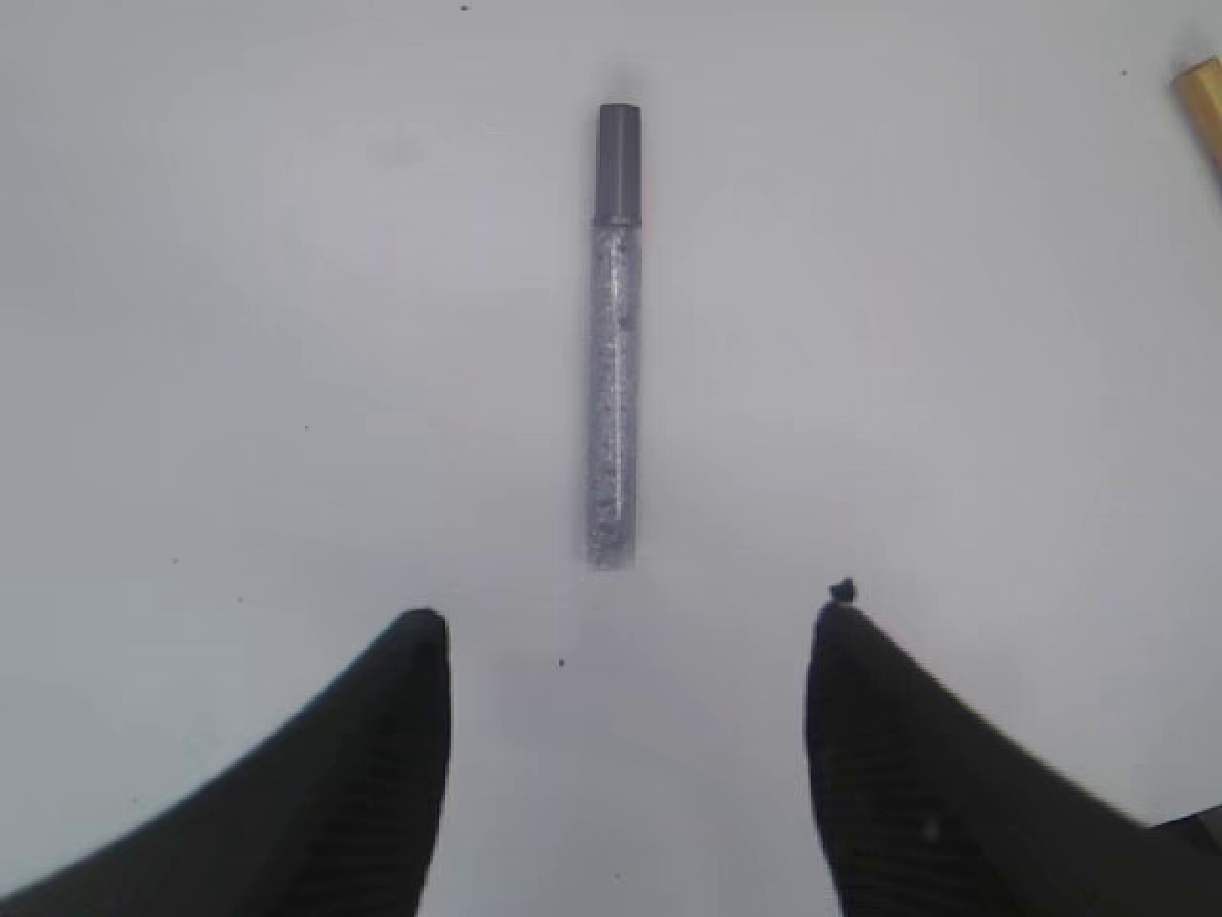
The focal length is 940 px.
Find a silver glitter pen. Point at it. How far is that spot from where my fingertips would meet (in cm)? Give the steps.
Where the fingertips would meet: pixel (633, 704), depth ≈ 12.0 cm
Silver glitter pen: pixel (617, 186), depth ≈ 25.6 cm
Forward = object depth − fingertip depth = 25.6 − 12.0 = 13.6 cm
Right of the fingertips ≈ -0.1 cm
Down from the fingertips ≈ -10.1 cm
Total distance = √(forward² + right² + down²) = √(13.6² + (-0.1)² + (-10.1)²) = 16.9 cm
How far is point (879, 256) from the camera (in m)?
0.275
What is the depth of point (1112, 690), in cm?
29.5
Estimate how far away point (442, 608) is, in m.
0.273
